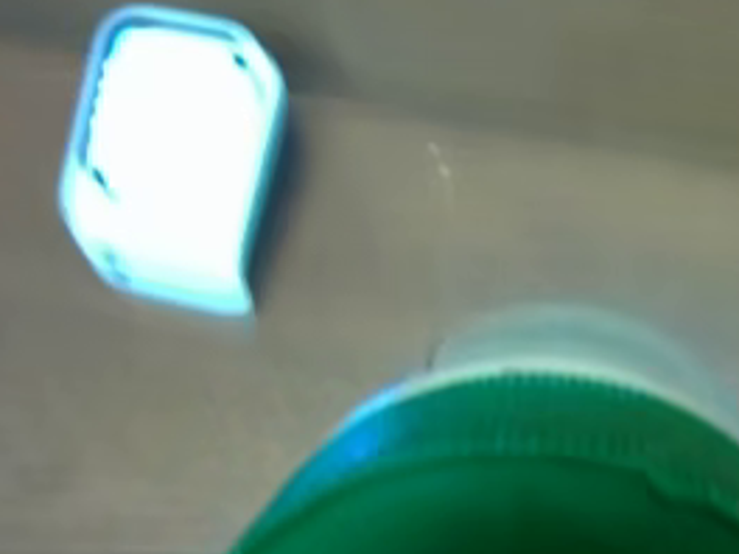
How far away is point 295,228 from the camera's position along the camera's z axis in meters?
0.524

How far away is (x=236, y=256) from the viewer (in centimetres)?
47.1

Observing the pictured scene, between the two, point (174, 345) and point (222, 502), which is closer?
point (222, 502)

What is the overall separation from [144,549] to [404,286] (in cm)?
18.4

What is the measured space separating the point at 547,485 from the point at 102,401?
18.08 inches

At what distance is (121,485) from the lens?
480 millimetres

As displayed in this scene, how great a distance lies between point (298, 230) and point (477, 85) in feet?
0.442

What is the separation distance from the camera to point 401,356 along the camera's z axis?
0.481 m

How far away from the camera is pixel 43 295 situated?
0.534 meters

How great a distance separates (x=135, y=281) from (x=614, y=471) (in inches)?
18.67

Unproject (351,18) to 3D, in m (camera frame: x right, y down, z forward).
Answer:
(-0.007, -0.143, 0.521)

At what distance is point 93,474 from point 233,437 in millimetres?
71

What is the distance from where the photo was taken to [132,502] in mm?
475

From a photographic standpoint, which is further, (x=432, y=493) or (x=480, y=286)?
(x=480, y=286)

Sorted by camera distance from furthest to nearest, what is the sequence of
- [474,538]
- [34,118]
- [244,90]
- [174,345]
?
[34,118], [174,345], [244,90], [474,538]

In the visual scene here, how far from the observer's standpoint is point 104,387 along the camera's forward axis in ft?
1.653

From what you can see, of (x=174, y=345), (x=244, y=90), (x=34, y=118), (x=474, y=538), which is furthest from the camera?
(x=34, y=118)

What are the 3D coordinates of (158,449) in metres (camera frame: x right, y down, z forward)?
(-0.104, 0.088, 0.484)

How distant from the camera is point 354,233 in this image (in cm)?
51.6

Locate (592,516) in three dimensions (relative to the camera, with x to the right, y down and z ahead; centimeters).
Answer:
(1.7, 1.9, 6.8)

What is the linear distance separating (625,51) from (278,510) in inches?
17.24

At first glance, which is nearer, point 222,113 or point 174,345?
point 222,113

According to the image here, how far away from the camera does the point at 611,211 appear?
0.493 metres
